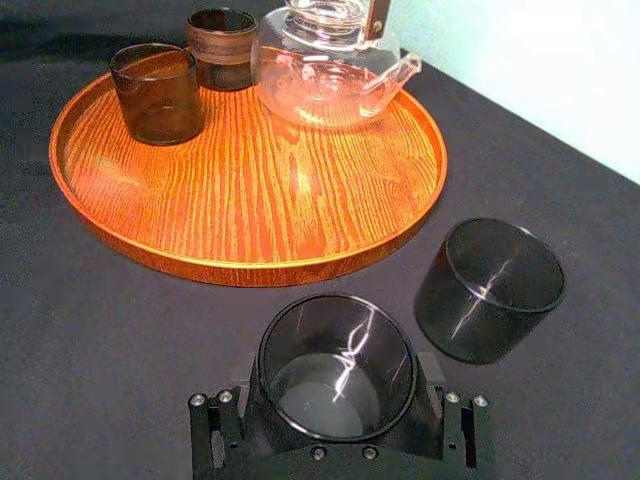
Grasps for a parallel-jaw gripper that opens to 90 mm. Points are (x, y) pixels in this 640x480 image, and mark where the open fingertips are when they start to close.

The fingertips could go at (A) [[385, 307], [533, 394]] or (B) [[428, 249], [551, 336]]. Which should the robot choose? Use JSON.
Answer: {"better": "B", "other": "slips"}

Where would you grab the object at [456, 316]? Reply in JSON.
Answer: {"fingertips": [[420, 252], [555, 337]]}

